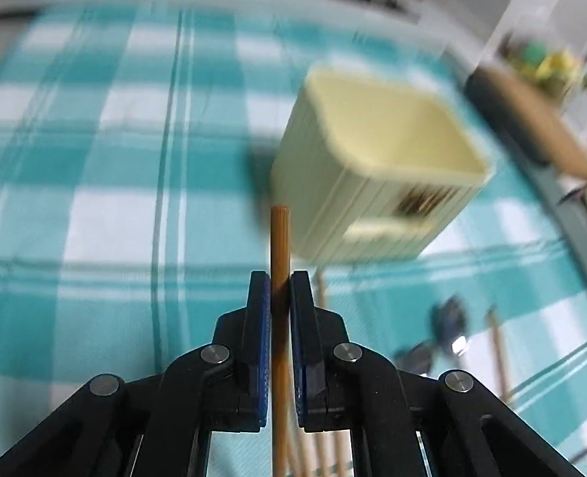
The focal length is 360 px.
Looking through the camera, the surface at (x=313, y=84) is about 28.5 centimetres away.
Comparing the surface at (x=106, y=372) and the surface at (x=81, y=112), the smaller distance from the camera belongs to the surface at (x=106, y=372).
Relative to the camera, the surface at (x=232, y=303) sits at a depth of 28.6 centimetres.
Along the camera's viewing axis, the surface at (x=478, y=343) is 33.2 centimetres out.
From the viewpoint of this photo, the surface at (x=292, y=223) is 31.0 centimetres away.
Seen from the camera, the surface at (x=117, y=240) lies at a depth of 28.0 centimetres.
